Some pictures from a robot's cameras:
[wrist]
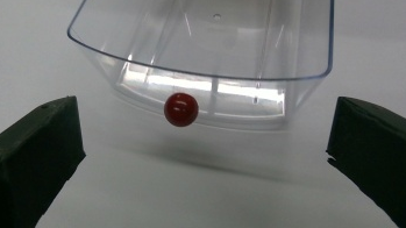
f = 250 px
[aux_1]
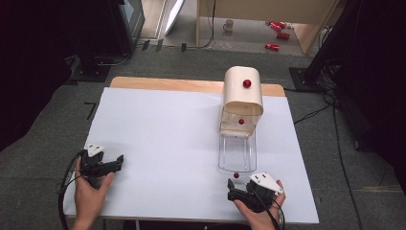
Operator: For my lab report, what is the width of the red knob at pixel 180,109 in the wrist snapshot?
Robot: 0.7 inches
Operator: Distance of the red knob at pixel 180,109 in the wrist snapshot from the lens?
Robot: 4.9 inches
